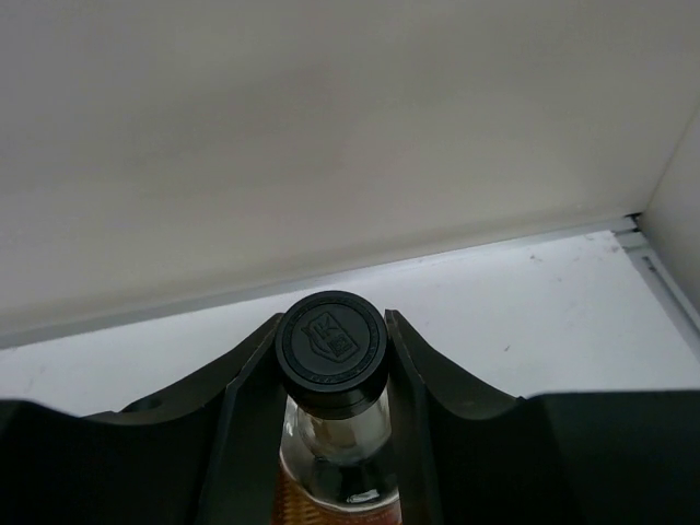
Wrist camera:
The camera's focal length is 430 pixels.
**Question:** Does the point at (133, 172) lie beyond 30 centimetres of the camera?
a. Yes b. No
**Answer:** a

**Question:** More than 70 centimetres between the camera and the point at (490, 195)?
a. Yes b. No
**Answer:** b

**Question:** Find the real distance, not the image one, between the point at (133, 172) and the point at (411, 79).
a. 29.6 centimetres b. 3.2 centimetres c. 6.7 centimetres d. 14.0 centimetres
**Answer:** a

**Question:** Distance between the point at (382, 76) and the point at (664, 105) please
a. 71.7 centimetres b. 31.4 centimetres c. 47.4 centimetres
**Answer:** b

